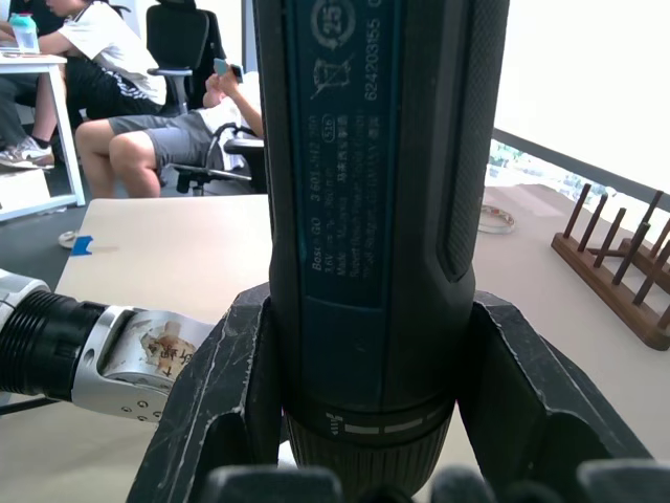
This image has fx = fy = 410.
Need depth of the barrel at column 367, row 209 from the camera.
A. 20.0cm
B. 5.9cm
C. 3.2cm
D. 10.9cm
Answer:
B
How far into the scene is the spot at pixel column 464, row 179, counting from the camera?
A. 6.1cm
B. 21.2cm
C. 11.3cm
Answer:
A
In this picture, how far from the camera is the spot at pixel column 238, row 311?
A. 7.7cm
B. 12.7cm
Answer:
A
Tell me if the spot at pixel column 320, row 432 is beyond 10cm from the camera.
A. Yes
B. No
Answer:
B
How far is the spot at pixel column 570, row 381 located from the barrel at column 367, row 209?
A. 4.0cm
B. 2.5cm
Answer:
A
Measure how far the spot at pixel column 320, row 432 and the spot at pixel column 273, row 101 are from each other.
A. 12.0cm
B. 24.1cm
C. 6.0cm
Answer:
C
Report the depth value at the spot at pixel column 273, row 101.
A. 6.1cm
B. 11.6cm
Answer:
A
